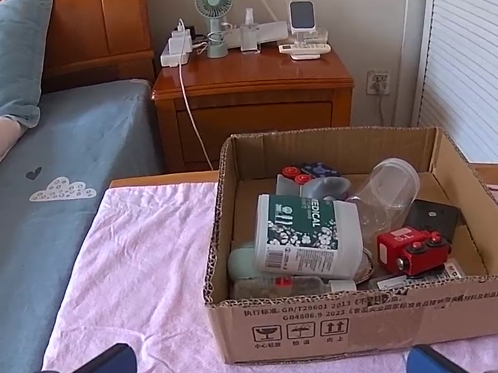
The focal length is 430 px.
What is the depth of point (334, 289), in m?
0.313
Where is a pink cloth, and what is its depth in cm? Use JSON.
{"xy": [162, 310], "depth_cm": 37.3}
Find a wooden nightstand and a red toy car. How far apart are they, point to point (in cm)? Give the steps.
Wooden nightstand: pixel (253, 93), depth ≈ 93.5 cm
Red toy car: pixel (413, 253), depth ≈ 33.5 cm
Difference in the image plane ≈ 39.3 cm
Depth difference = 93.5 - 33.5 = 60.0 cm
Distance = √(difference in the image plane² + depth difference²) = √(39.3² + 60.0²) = 71.7 cm
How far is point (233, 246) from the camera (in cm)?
40.9
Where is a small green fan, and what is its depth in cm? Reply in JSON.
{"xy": [213, 15], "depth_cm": 99.5}
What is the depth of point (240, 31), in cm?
105.7
